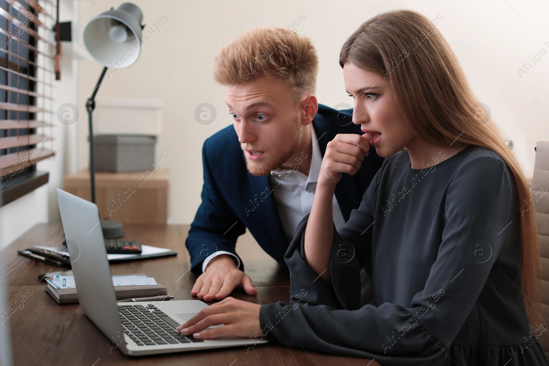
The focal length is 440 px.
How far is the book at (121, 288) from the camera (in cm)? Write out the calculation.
Edge pixels: (46, 291), (161, 285)
Physical span across the line of sight ≈ 26.9 cm
Apparent span = √((161 - 46)² + (291 - 285)²) = 115 px
Depth = focal length × physical span / apparent span = 440 × 26.9 / 115 = 102.9 cm
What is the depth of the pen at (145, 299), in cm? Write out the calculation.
Edge pixels: (117, 301), (174, 297)
Physical span across the line of sight ≈ 13.0 cm
Apparent span = √((174 - 117)² + (301 - 297)²) = 57 px
Depth = focal length × physical span / apparent span = 440 × 13.0 / 57 = 100.4 cm
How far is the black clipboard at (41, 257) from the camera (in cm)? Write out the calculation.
Edge pixels: (18, 250), (70, 266)
Physical span across the line of sight ≈ 16.1 cm
Apparent span = √((70 - 18)² + (266 - 250)²) = 54 px
Depth = focal length × physical span / apparent span = 440 × 16.1 / 54 = 131.2 cm
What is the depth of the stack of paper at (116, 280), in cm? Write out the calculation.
Edge pixels: (47, 281), (156, 282)
Physical span across the line of sight ≈ 26.7 cm
Apparent span = √((156 - 47)² + (282 - 281)²) = 109 px
Depth = focal length × physical span / apparent span = 440 × 26.7 / 109 = 107.8 cm
